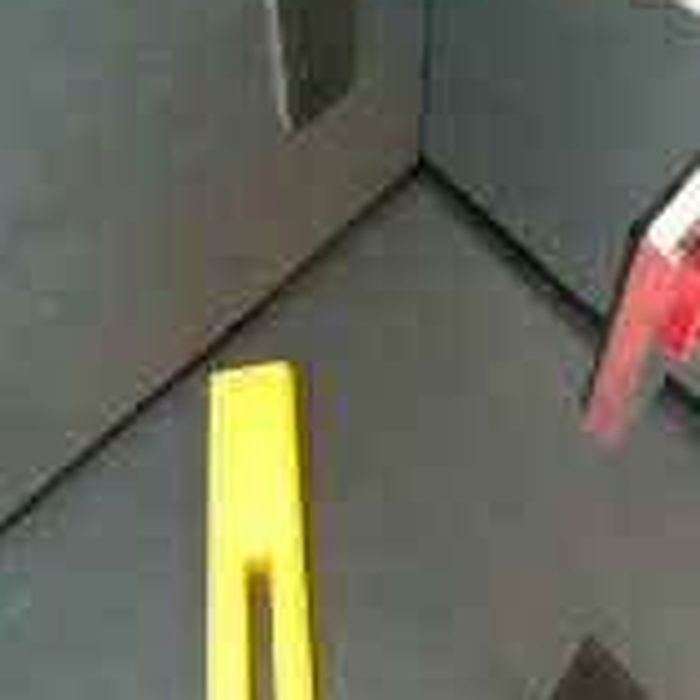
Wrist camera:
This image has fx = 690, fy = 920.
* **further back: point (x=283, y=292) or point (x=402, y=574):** Point (x=283, y=292).
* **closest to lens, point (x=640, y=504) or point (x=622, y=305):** Point (x=622, y=305).
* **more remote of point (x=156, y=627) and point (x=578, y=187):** Point (x=578, y=187).
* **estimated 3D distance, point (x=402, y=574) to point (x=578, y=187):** 7.0 inches.
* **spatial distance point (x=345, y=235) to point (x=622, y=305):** 11.2 inches.
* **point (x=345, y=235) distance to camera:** 15.5 inches.
